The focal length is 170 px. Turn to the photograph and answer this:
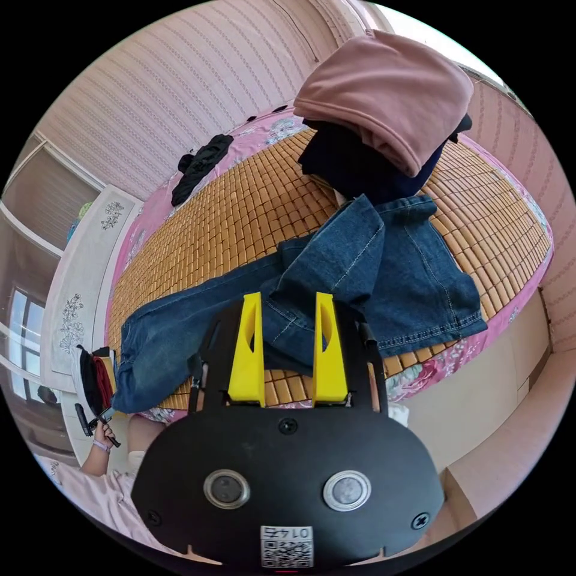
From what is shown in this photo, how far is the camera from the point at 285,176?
1.388ft

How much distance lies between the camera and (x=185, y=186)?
2.229 feet

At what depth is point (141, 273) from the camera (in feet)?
2.099

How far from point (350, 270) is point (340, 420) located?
189mm

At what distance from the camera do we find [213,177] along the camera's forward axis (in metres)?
0.644

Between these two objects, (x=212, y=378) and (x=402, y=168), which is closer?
(x=212, y=378)

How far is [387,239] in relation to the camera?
0.782 feet

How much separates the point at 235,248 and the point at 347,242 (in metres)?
0.288

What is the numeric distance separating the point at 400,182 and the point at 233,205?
1.507 feet

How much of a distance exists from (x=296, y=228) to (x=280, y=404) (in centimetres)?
33.3

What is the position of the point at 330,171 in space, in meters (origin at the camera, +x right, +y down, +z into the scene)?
(0.075, -0.225, 0.257)

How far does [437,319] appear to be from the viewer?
0.604 ft

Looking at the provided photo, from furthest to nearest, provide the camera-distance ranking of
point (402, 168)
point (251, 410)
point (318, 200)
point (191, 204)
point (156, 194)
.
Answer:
point (156, 194) > point (191, 204) > point (318, 200) > point (402, 168) > point (251, 410)

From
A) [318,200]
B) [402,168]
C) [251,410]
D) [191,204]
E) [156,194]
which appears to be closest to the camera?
[251,410]

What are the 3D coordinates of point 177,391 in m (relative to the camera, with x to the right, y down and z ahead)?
(-0.288, 0.248, 0.331)

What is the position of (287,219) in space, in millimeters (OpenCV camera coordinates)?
(-5, -169, 357)

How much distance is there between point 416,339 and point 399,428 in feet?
0.680

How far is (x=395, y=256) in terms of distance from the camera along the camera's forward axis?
9.07 inches

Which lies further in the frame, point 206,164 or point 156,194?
point 156,194

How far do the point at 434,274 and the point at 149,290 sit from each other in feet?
2.826

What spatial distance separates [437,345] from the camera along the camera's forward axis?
0.587 feet

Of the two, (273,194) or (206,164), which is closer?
(273,194)

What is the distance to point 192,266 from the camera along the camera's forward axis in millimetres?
458
